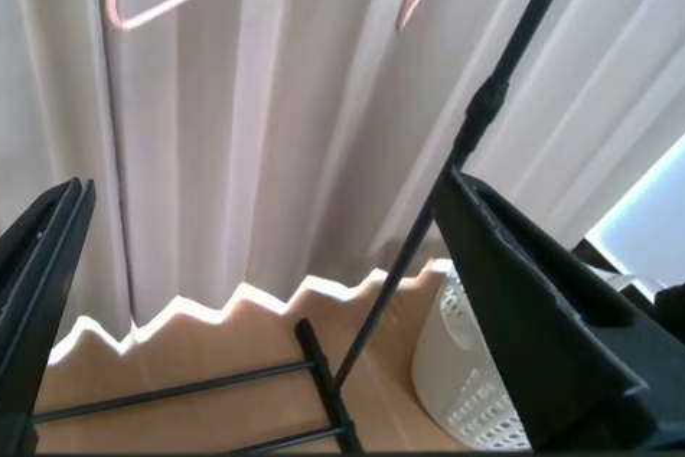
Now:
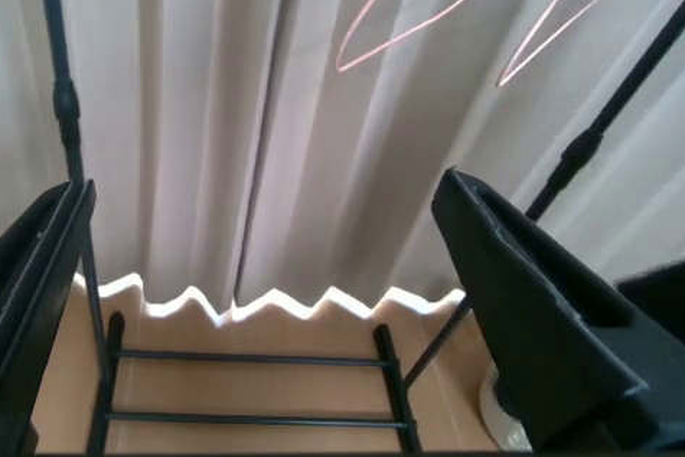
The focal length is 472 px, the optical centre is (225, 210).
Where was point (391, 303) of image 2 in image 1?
[309, 293]
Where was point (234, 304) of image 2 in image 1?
[134, 325]
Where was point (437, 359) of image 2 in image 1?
[366, 347]
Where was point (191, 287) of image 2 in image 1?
[81, 318]
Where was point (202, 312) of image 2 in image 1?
[100, 343]
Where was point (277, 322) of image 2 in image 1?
[188, 333]
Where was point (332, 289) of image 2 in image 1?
[242, 285]
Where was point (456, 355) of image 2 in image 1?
[381, 335]
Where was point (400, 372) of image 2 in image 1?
[329, 370]
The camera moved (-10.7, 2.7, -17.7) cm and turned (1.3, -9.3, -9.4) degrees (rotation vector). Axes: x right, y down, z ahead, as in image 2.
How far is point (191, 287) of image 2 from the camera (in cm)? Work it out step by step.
In image 1: (81, 318)
Lens distortion: small
Without the rotation = (81, 318) rotated by (-1.3, 9.3, 9.4) degrees = (145, 307)
Disparity in x = 145 − 191 = -46 px
Pixels from centre = 145 − 225 = -80 px
Depth = (focal length × move right − pixels from centre × move ahead) / disparity = (472 × (-10.7) − (-80) × (-17.7)) / (-46) = (-5050.4 − 1416) / (-46) = -6466.4 / (-46) = 140.6 cm
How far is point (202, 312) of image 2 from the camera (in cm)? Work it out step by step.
In image 1: (100, 343)
Lens distortion: small
Without the rotation = (100, 343) rotated by (-1.3, 9.3, 9.4) degrees = (158, 335)
Disparity in x = 158 − 202 = -44 px
Pixels from centre = 158 − 225 = -67 px
Depth = (focal length × move right − pixels from centre × move ahead) / disparity = (472 × (-10.7) − (-67) × (-17.7)) / (-44) = (-5050.4 − 1185.9) / (-44) = -6236.3 / (-44) = 141.7 cm
